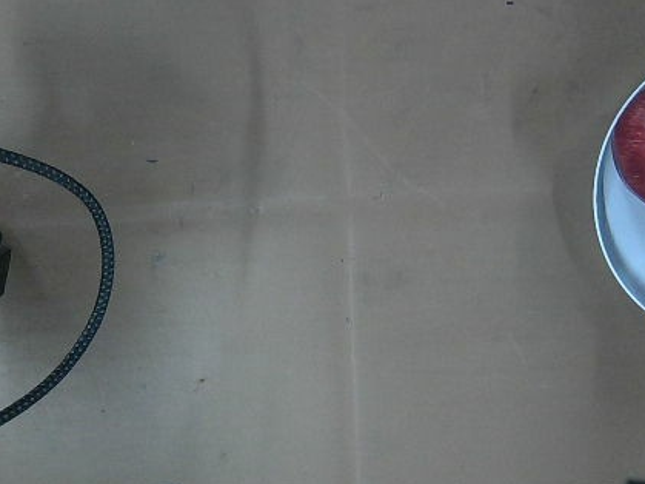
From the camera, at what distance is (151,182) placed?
44.3 centimetres

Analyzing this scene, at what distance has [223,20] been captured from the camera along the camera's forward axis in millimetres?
432

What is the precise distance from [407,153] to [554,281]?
12.4cm

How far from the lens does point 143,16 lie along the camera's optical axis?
0.433 meters

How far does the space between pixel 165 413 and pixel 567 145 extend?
304 millimetres

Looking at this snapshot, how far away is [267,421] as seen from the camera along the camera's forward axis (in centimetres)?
45.7

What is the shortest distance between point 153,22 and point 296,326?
20.5 cm

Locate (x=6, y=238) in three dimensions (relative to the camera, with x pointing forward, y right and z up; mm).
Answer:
(449, -195, 2)

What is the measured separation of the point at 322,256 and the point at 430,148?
3.73 inches

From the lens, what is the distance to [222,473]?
46.1 cm

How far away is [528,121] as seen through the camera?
1.425 feet

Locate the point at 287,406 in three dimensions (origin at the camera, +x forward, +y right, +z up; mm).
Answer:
(456, -22, -105)

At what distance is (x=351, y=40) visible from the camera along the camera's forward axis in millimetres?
432

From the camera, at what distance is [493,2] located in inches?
16.84

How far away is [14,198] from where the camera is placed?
1.463 feet

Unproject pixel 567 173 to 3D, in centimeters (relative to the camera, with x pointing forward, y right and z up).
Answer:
(43.7, 15.2, 4.3)

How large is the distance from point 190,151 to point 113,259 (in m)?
0.083

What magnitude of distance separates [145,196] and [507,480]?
293 millimetres
